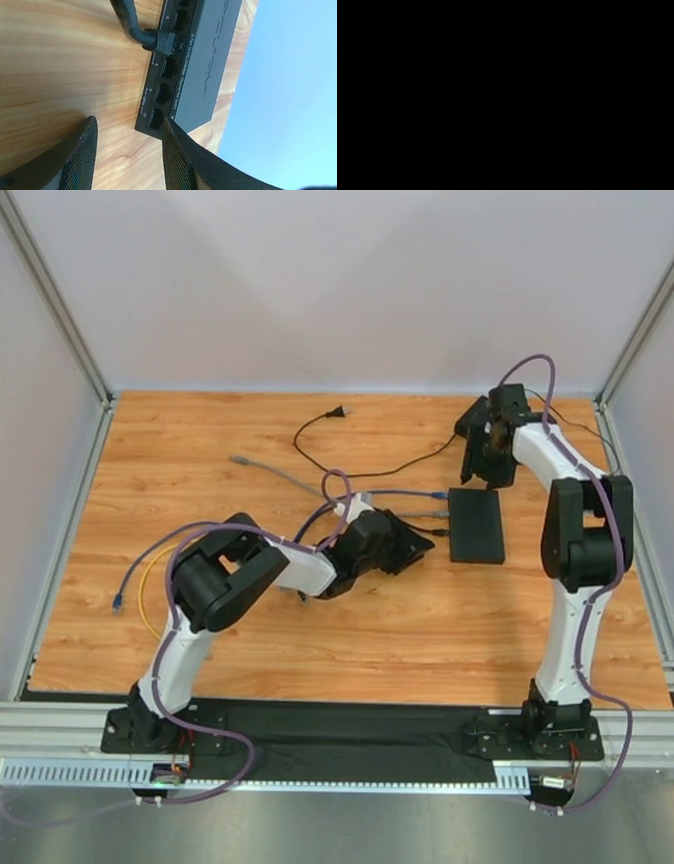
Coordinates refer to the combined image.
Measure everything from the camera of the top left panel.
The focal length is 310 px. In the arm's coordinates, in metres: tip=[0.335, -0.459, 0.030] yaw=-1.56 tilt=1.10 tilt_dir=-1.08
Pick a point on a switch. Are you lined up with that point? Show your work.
Switch: pixel (219, 21)
Going straight down, the gripper lands at: (99, 118)
Offset right in the image ≈ 0.103 m
Offset up in the image ≈ 0.033 m
Image right, in the arm's axes = (cos(yaw), sin(yaw)) = (cos(-1.56), sin(-1.56)) = (0.011, -1.000)
Image up, in the arm's axes = (-sin(yaw), cos(yaw)) = (1.000, 0.011)
Move = offset right · image right + offset up · image up = 0.103 · (0.011, -1.000) + 0.033 · (1.000, 0.011) = (0.034, -0.103) m
Goal = tip + move = (0.335, -0.459) + (0.034, -0.103) = (0.369, -0.562) m
Length of the move = √(0.034² + (-0.103)²) = 0.108 m
Lined up (within 0.02 m)? 0.108 ≥ 0.02, so no
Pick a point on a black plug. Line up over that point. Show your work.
Black plug: pixel (160, 40)
Going straight down, the gripper lands at: (99, 118)
Offset right in the image ≈ 0.030 m
Offset up in the image ≈ 0.036 m
Image right, in the arm's axes = (cos(yaw), sin(yaw)) = (cos(-1.56), sin(-1.56)) = (0.011, -1.000)
Image up, in the arm's axes = (-sin(yaw), cos(yaw)) = (1.000, 0.011)
Move = offset right · image right + offset up · image up = 0.030 · (0.011, -1.000) + 0.036 · (1.000, 0.011) = (0.036, -0.030) m
Goal = tip + move = (0.335, -0.459) + (0.036, -0.030) = (0.371, -0.489) m
Length of the move = √(0.036² + (-0.030)²) = 0.047 m
Lined up before the move (within 0.02 m)? 0.047 ≥ 0.02, so no
